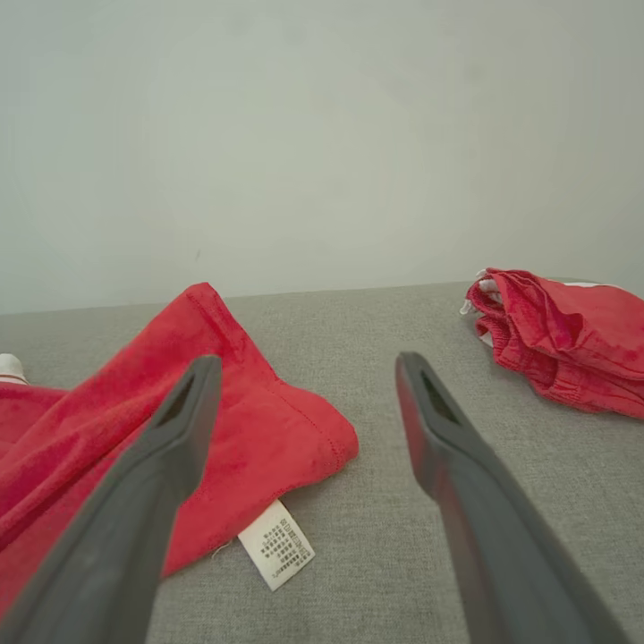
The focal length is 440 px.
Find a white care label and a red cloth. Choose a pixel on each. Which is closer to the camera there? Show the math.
White care label: pixel (273, 539), depth ~ 20.6 cm
Red cloth: pixel (606, 359), depth ~ 25.7 cm
Compare the depths: 20.6 < 25.7
Answer: white care label
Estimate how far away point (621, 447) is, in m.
0.251
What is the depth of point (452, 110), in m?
0.542
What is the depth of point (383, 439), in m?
0.264
